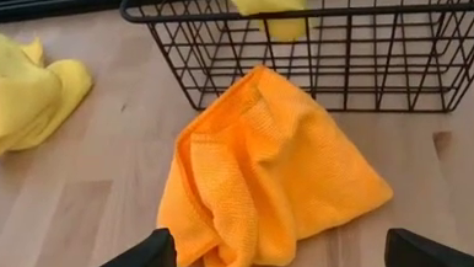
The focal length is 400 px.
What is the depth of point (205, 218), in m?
0.264
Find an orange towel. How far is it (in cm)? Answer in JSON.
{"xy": [264, 180], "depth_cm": 25.4}
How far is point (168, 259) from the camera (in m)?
0.098
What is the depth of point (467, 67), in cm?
33.3
